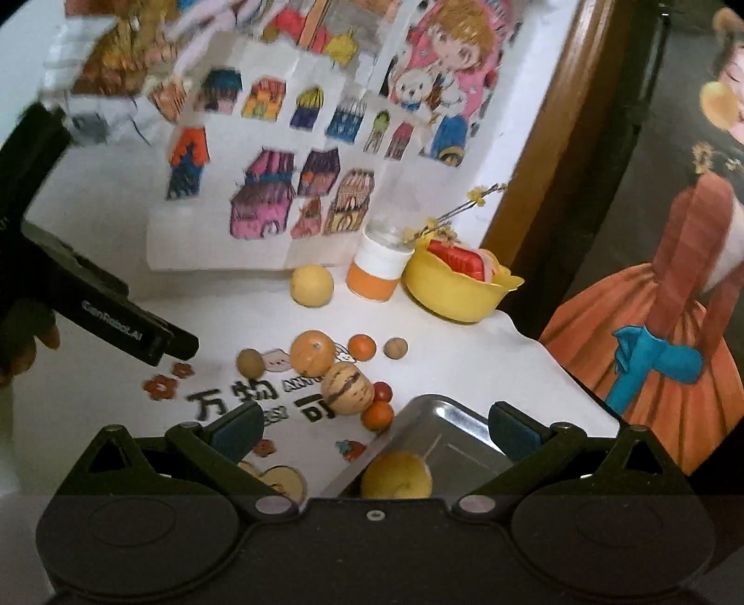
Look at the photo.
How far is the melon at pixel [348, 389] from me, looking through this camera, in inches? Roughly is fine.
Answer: The z-distance from the camera to the melon at pixel [348, 389] is 12 inches.
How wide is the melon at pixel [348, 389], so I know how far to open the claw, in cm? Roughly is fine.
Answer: The melon at pixel [348, 389] measures 5 centimetres across.
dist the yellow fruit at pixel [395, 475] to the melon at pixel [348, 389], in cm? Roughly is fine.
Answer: The yellow fruit at pixel [395, 475] and the melon at pixel [348, 389] sit about 10 centimetres from each other.
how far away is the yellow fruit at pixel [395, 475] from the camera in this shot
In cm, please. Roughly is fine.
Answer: The yellow fruit at pixel [395, 475] is at a depth of 23 centimetres.
